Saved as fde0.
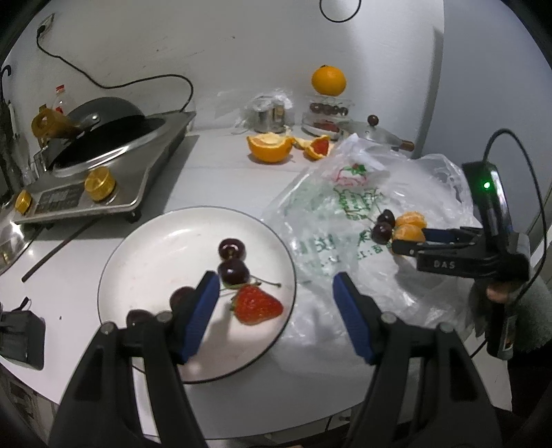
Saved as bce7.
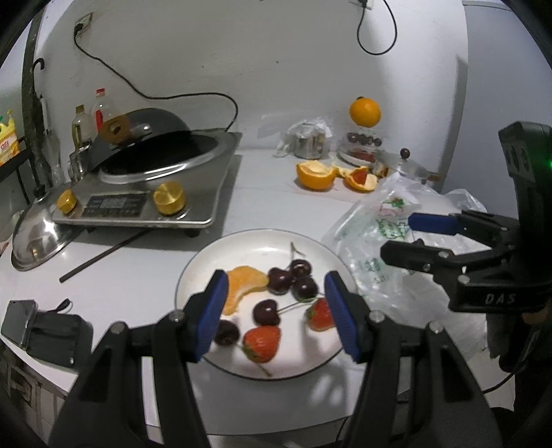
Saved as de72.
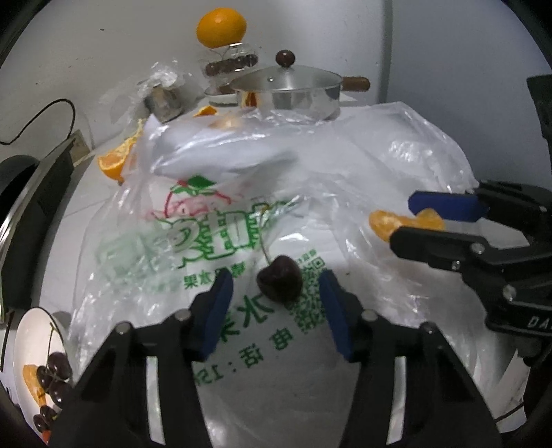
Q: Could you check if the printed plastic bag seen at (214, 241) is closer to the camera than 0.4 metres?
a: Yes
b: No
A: a
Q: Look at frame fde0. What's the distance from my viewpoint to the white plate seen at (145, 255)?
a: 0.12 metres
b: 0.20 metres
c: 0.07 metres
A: b
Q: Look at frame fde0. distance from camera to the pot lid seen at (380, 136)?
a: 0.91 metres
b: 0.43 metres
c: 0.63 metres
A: b
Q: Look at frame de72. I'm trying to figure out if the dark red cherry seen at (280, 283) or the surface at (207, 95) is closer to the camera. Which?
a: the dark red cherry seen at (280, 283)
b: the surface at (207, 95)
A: a
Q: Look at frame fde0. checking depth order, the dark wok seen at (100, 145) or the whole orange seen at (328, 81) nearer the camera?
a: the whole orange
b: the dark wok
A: b
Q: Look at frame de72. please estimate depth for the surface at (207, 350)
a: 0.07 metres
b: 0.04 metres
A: a
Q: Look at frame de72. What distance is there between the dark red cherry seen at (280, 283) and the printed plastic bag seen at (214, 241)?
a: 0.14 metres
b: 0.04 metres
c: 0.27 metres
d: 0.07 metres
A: d
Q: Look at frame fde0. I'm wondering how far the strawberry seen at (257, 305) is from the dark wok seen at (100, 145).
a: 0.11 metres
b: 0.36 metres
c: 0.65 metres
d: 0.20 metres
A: b
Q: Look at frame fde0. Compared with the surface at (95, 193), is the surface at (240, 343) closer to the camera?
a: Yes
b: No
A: a
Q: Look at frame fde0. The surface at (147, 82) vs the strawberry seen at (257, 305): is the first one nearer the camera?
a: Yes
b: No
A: b
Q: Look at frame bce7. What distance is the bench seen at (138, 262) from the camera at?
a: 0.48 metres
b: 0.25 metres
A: b
